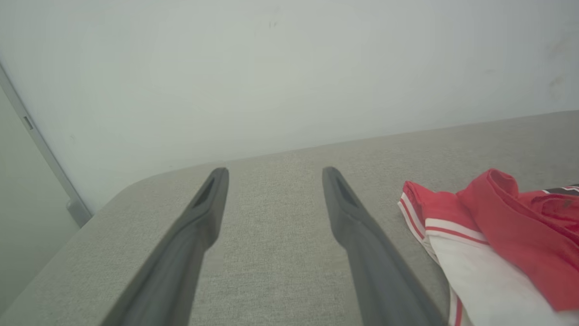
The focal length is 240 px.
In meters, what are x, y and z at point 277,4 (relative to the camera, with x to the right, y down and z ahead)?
(-0.027, -0.360, 0.523)

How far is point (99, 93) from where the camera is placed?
60.4cm

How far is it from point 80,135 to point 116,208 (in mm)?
401

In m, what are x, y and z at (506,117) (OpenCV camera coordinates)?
(0.623, -0.131, 0.662)

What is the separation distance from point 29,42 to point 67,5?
0.15 meters

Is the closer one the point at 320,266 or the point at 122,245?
the point at 320,266

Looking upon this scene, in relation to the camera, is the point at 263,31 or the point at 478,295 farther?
the point at 263,31

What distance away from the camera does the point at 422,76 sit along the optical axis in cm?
60.6

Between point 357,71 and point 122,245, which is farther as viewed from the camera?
point 357,71

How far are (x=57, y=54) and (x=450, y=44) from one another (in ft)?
3.23

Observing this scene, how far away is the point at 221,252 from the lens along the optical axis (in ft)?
0.91

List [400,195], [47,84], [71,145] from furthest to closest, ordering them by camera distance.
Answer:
1. [71,145]
2. [47,84]
3. [400,195]

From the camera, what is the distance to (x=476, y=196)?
215mm

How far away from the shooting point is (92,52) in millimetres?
557

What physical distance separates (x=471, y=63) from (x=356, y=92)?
0.30 metres

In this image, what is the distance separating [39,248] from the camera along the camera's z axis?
0.63m

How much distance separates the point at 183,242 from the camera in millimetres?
72

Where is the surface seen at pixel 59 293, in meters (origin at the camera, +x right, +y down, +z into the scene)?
(-0.279, 0.160, 0.270)

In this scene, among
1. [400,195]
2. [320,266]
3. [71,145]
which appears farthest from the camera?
[71,145]

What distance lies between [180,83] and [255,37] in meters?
0.23

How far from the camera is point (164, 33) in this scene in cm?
54.4

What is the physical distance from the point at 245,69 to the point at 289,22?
15.2cm

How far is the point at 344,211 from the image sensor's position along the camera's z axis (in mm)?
80
